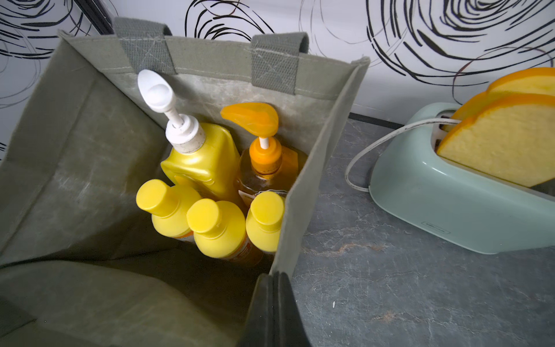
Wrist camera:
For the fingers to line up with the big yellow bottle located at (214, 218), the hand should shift five centimetres to the left.
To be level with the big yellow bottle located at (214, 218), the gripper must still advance six centimetres.
